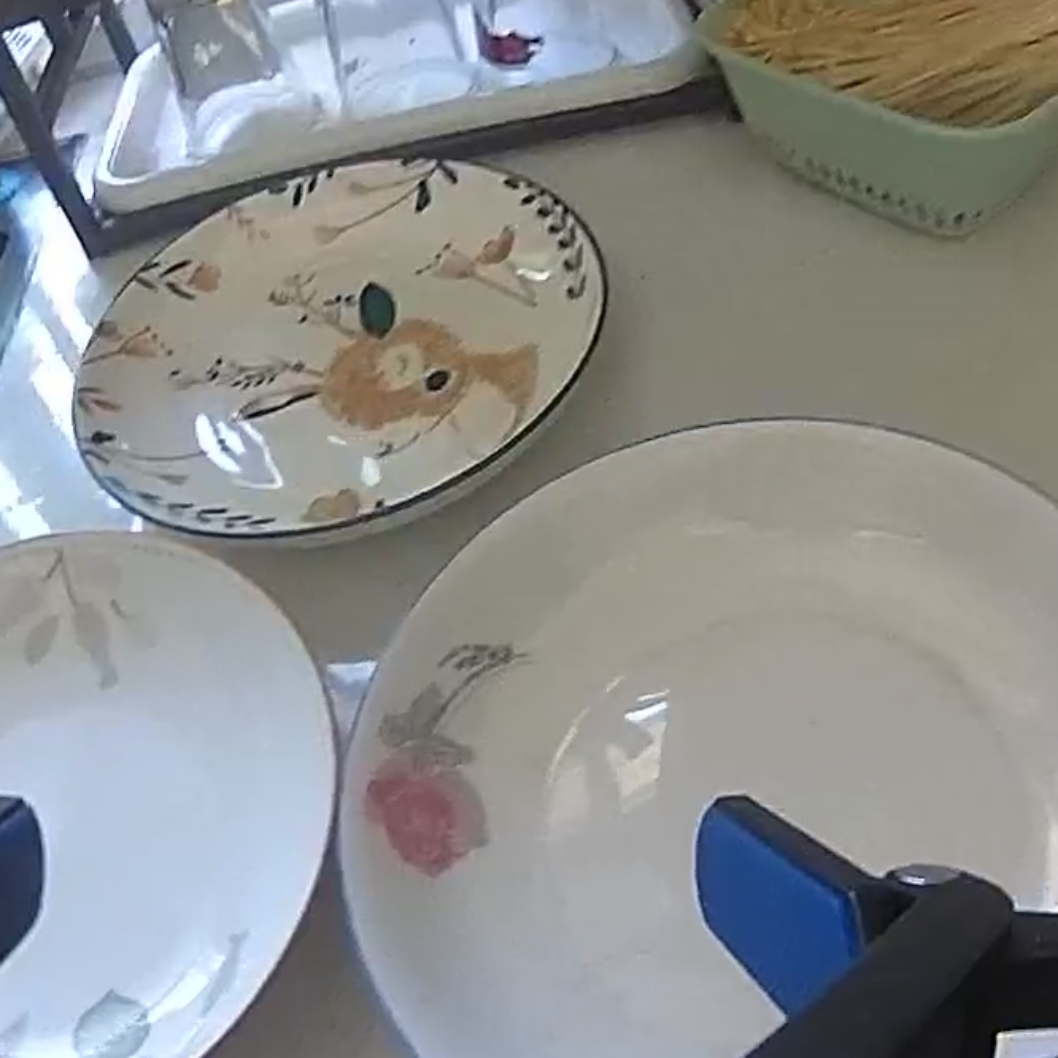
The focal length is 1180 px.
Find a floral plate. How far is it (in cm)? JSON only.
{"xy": [348, 340], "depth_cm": 40.1}
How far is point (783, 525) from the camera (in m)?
0.29
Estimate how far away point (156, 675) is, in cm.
33.0
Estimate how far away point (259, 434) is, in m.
0.38
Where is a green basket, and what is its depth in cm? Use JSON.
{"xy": [930, 175], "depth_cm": 33.5}
